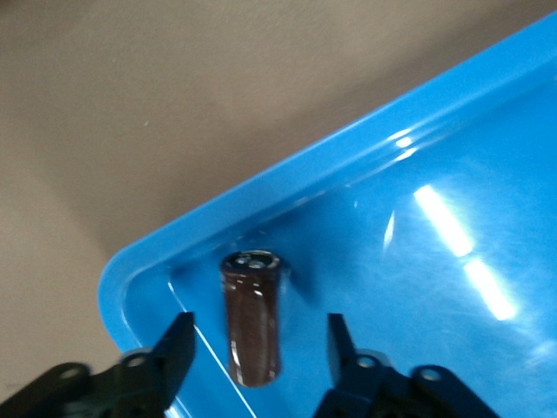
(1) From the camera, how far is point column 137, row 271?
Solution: Approximately 0.151 metres.
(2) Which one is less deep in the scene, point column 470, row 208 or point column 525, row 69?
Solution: Point column 525, row 69.
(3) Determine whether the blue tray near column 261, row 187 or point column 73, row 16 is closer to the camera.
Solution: The blue tray near column 261, row 187.
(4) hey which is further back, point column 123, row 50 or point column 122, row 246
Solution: Point column 122, row 246.
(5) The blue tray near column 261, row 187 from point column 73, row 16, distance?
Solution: Approximately 0.124 metres.
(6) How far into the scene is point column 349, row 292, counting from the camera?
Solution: Approximately 0.170 metres.
